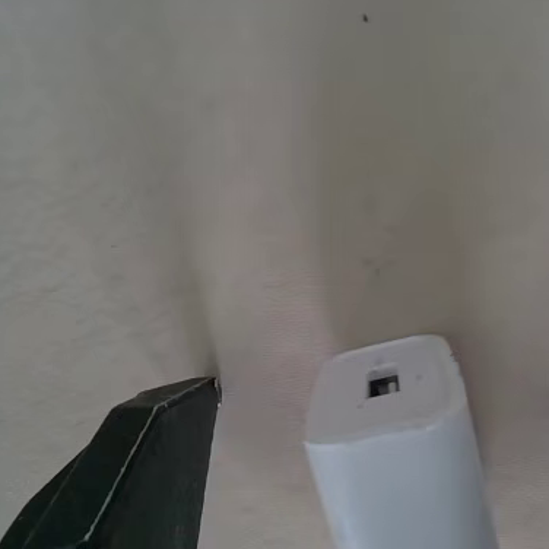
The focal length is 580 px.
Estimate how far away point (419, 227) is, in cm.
9.8
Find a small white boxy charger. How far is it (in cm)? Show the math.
Position in the image: (402, 484)
Opposite edges: (330, 527), (484, 493)
Span in the image = √((484 − 330)² + (527 − 493)²) = 158 px
Physical span ≈ 2.3 cm
Depth = focal length × physical span / span in the image = 580 × 2.3 / 158 = 8.4 cm
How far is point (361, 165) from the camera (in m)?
0.095
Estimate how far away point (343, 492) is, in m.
0.077
